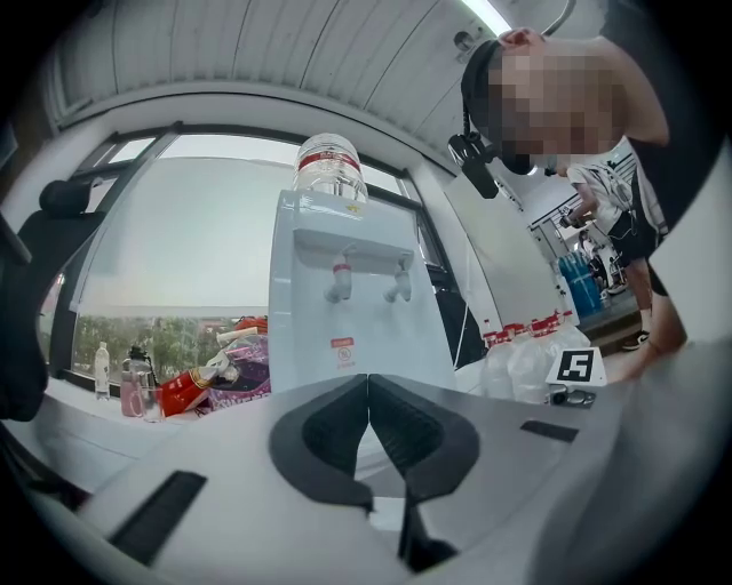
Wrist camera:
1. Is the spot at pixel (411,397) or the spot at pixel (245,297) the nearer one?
the spot at pixel (411,397)
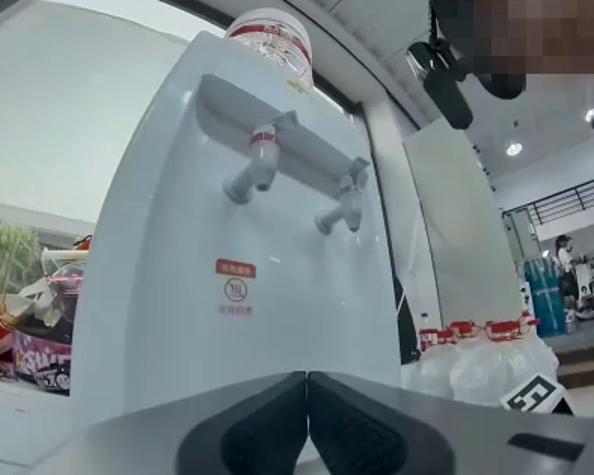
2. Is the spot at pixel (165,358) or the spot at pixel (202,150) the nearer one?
the spot at pixel (165,358)
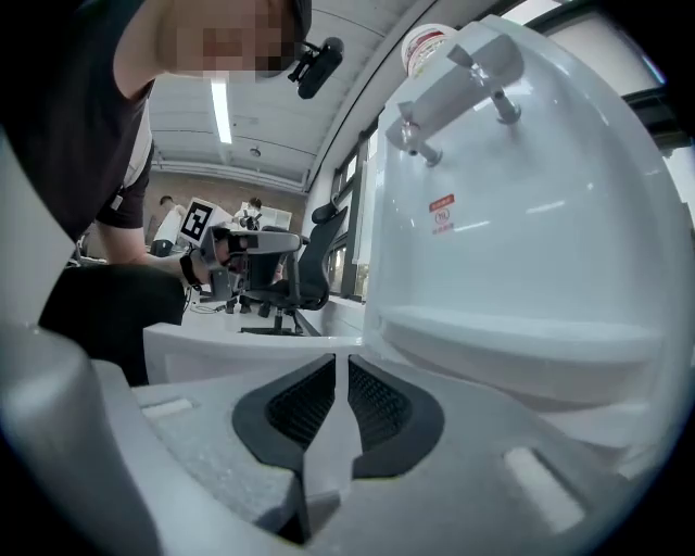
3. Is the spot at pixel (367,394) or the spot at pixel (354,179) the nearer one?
the spot at pixel (367,394)
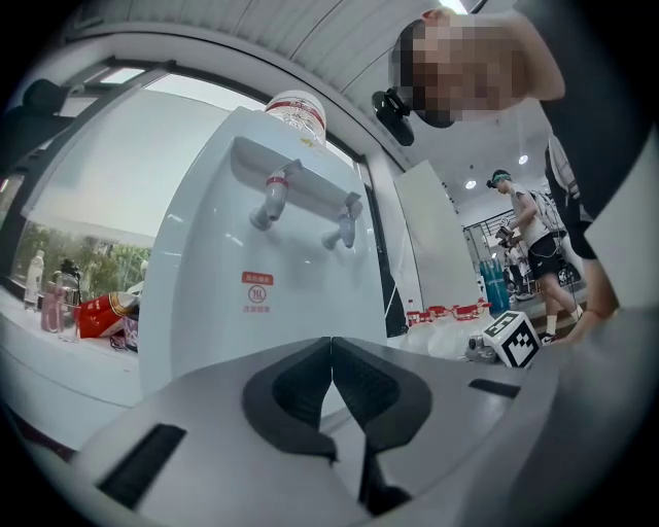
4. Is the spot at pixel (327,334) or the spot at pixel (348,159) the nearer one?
the spot at pixel (327,334)
